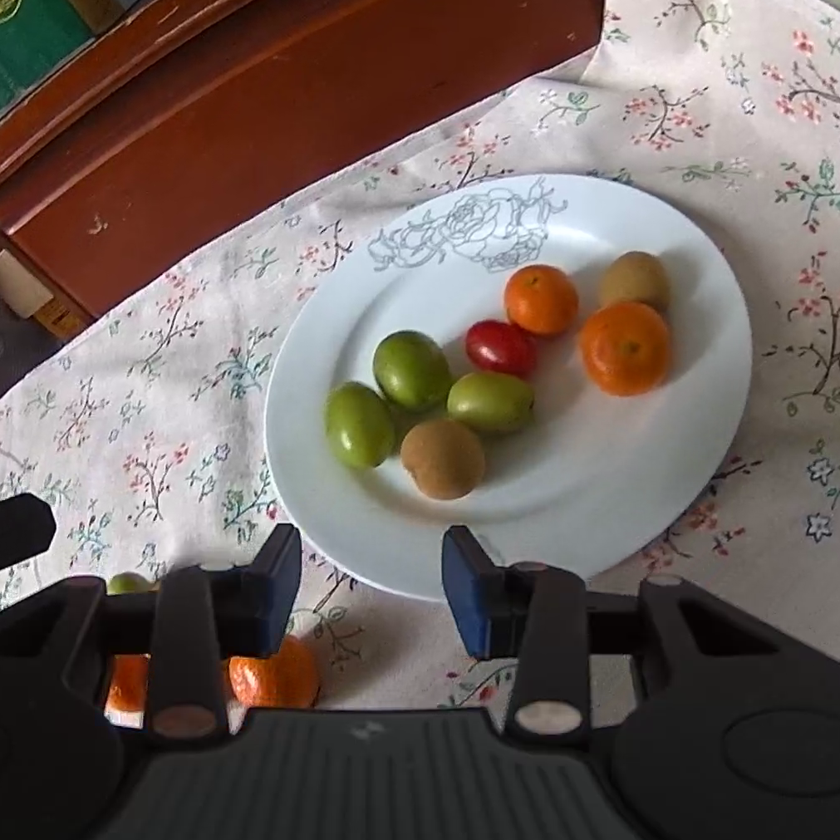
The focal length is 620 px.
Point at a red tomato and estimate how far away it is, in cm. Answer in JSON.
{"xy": [496, 347], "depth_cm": 22.8}
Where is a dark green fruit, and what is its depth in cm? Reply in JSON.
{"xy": [357, 418], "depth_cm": 23.1}
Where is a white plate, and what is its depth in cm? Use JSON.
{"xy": [574, 493], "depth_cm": 19.8}
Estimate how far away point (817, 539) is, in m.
0.15
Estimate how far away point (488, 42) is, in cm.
30.6
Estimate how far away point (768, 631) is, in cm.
6.5
